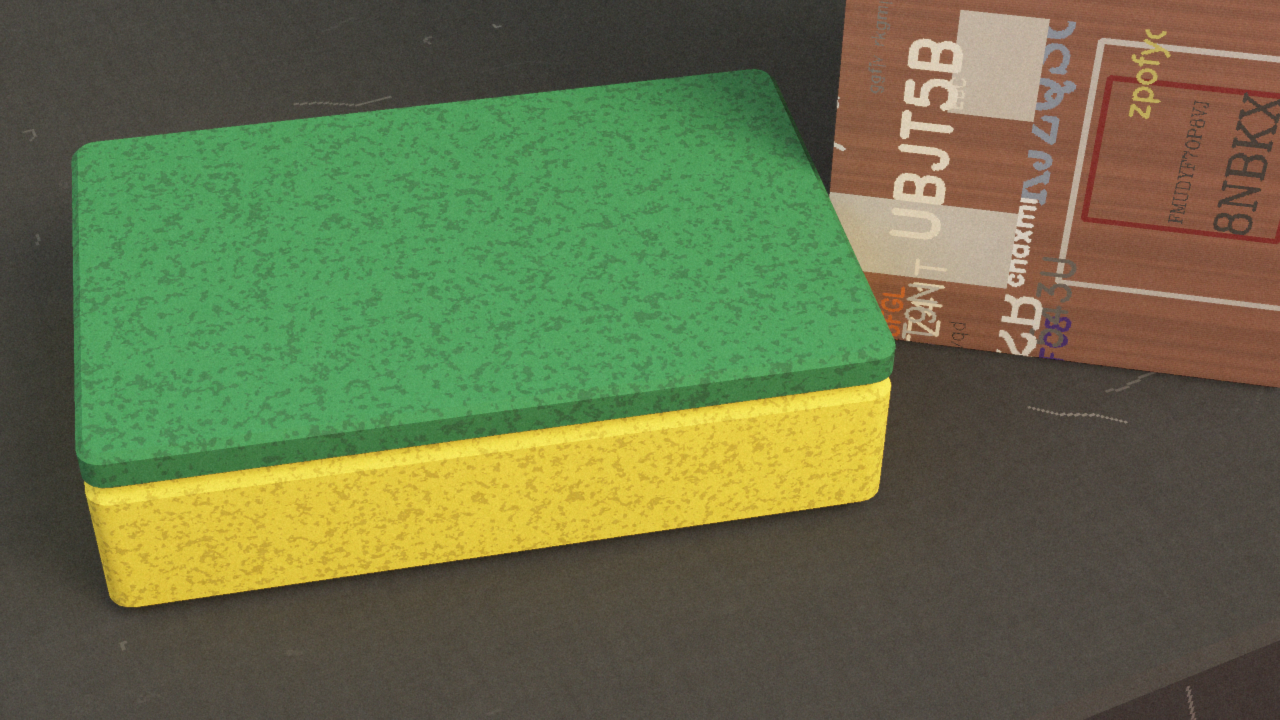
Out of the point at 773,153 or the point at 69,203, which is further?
the point at 69,203

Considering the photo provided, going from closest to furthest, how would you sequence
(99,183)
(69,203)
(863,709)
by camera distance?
(863,709) < (99,183) < (69,203)

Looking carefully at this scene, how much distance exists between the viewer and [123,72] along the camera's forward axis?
1.212 ft

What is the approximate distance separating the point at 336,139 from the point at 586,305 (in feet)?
0.172

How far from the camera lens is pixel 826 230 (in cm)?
29.1

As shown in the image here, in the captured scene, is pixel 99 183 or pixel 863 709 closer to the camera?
pixel 863 709

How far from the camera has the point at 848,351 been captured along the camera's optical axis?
0.272 meters

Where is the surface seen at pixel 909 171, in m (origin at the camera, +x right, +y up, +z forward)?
(0.038, 0.027, 0.296)

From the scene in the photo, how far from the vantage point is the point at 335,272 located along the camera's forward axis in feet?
0.928

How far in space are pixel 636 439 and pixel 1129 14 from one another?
0.277 ft

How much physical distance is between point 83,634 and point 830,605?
97 mm

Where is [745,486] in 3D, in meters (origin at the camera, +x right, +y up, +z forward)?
(0.014, -0.017, 0.282)

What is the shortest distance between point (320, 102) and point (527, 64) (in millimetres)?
37

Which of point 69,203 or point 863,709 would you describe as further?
point 69,203

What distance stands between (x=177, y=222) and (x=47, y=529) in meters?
0.045

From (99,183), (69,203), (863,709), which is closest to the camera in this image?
(863,709)

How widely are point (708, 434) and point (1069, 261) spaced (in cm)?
6.4

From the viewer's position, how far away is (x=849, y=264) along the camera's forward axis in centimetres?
28.5

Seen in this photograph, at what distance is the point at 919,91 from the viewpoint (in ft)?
0.941

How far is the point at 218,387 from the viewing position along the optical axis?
26.5 cm

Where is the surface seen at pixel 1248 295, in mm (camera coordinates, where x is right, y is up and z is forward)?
(87, 9, 299)

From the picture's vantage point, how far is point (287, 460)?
262mm

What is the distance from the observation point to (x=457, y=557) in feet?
0.918
